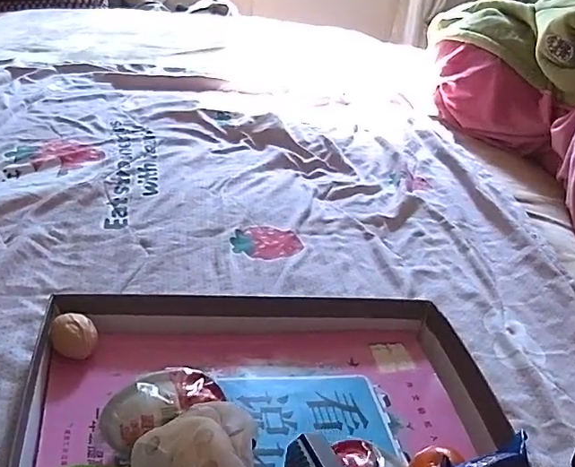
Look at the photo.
How far away does the point at (318, 456) sit from the point where this was shot, in centimeters? Just the number.
Answer: 10.5
What is the range offset of the point at (253, 292) behind the point at (117, 387), in centimeters? Just the number.
Answer: 12.7
What's the camera's distance to the point at (19, 29), in centimeters? Just the number.
Answer: 128.1
closer to camera: the point at (528, 101) or the point at (90, 201)?
Answer: point at (90, 201)
